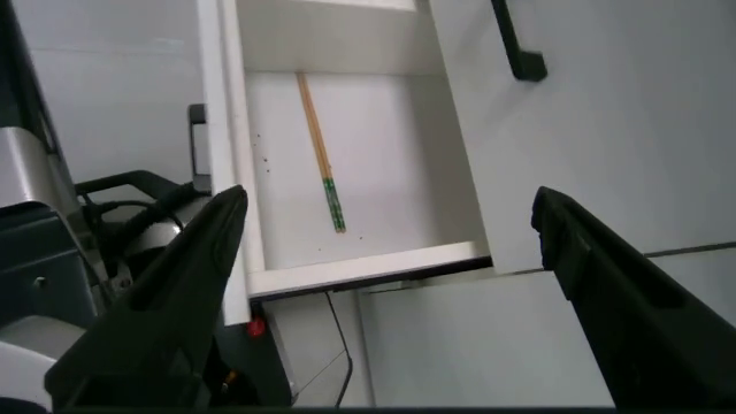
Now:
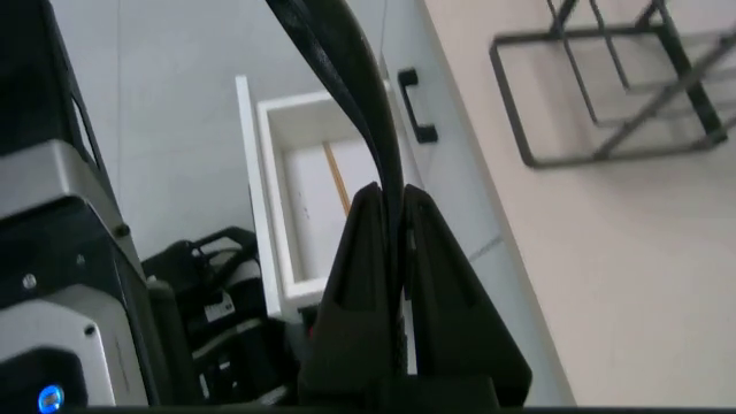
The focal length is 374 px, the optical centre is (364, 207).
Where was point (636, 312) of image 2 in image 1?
out of view
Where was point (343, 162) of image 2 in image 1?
[323, 104]
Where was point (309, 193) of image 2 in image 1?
[273, 139]
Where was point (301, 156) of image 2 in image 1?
[265, 84]
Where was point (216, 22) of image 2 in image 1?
out of view
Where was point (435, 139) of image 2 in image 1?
[542, 77]
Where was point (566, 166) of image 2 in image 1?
out of view
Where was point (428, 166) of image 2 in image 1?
[498, 119]
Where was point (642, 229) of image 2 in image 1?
out of view
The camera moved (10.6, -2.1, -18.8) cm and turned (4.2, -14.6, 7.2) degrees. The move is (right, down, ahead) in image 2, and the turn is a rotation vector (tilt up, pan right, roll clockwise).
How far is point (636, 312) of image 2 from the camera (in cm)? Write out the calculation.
Same point in image 1: out of view, so can't triangulate
Estimated depth ≈ 24.7 cm
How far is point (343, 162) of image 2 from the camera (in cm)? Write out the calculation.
Same point in image 1: (323, 104)
Lens distortion: small
Corrected for the turn = (323, 104) rotated by (-4.2, 14.6, -7.2) degrees = (408, 133)
Disparity in x = 408 - 343 = 65 px
Pixels from centre = 408 - 364 = 44 px
Depth = (focal length × move right - pixels from centre × move ahead) / disparity = (374 × 10.6 - 44 × (-18.8)) / 65 = (3964.4 - (-827.2)) / 65 = 4791.6 / 65 = 73.7 cm
